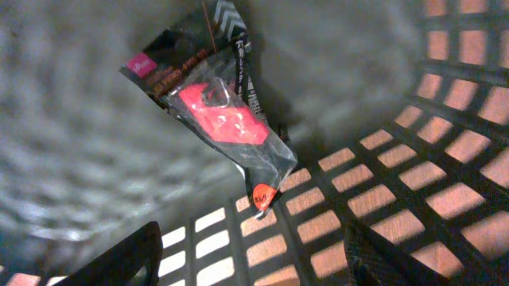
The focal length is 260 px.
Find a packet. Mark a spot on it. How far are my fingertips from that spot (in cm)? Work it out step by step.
Where the fingertips would meet: at (253, 234), depth ≈ 9.5 cm
Packet: at (188, 70), depth ≈ 16.4 cm
Forward = object depth − fingertip depth = 16.4 − 9.5 = 6.9 cm
Right of the fingertips ≈ -4.2 cm
Down from the fingertips ≈ -8.0 cm
Total distance = √(forward² + right² + down²) = √(6.9² + (-4.2)² + (-8.0)²) = 11.4 cm
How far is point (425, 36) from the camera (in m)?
0.179
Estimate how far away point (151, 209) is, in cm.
21.5
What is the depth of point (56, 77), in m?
0.162
